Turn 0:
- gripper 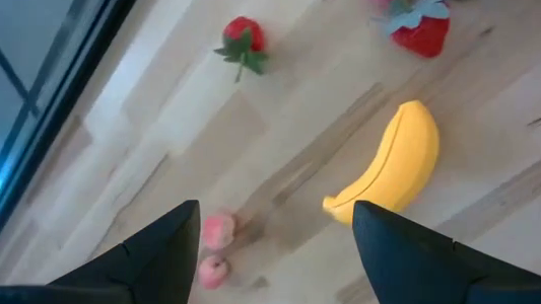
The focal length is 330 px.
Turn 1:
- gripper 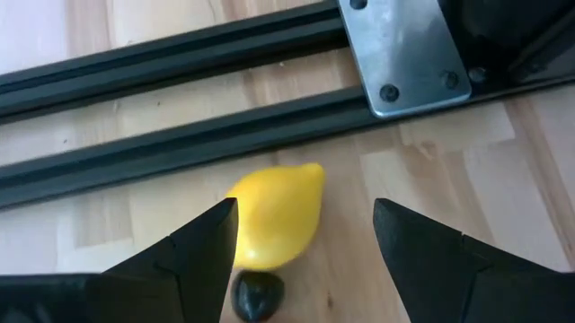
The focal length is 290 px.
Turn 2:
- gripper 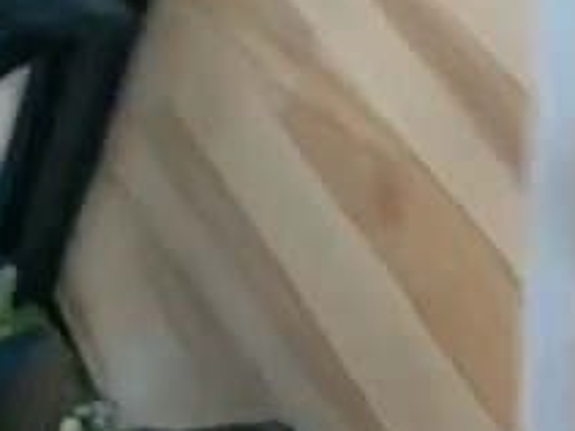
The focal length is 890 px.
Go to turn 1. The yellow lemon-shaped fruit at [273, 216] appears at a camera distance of 5.2 in.
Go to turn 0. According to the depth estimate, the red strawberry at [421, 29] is 7.7 in from the camera.
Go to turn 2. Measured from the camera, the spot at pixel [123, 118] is 18.2 in away.
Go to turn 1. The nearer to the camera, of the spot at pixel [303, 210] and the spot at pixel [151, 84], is the spot at pixel [303, 210].
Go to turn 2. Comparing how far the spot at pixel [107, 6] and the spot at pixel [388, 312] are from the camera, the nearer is the spot at pixel [107, 6].
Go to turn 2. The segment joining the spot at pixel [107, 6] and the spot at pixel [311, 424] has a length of 9.4 in.
